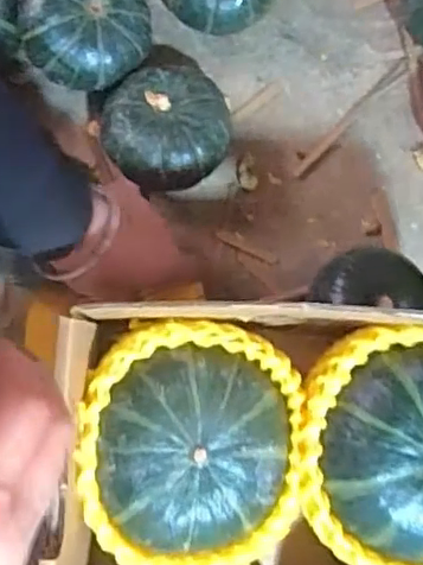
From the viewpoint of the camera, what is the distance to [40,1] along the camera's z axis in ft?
1.48

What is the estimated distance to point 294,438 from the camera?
1.184ft

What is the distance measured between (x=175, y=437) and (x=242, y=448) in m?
0.03

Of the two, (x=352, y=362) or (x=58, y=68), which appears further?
(x=58, y=68)

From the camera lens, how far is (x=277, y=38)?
53.8 centimetres

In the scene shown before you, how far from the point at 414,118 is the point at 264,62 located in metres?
0.13

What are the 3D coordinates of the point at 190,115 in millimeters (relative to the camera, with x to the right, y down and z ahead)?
(-16, -121, 469)

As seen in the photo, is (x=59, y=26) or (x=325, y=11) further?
(x=325, y=11)

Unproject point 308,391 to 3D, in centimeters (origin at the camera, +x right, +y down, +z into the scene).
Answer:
(5.1, 5.6, 36.5)

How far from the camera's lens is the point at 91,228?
38.5 cm

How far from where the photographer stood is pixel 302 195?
1.727 ft

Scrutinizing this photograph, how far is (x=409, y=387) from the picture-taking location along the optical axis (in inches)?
13.74

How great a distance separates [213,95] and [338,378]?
0.754 ft

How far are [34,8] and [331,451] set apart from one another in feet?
1.16

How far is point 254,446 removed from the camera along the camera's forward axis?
0.34 m

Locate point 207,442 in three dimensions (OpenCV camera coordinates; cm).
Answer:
(-0.3, 7.9, 34.1)

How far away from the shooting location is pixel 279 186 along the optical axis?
525 mm

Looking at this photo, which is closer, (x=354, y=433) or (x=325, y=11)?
(x=354, y=433)

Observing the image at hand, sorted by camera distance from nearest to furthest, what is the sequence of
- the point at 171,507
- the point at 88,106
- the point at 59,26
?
the point at 171,507 → the point at 59,26 → the point at 88,106

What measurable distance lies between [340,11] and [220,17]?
0.373 ft

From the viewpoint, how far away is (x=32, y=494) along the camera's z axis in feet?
0.78

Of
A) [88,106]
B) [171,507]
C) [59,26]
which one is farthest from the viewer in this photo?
[88,106]

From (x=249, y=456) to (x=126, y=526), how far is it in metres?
0.07
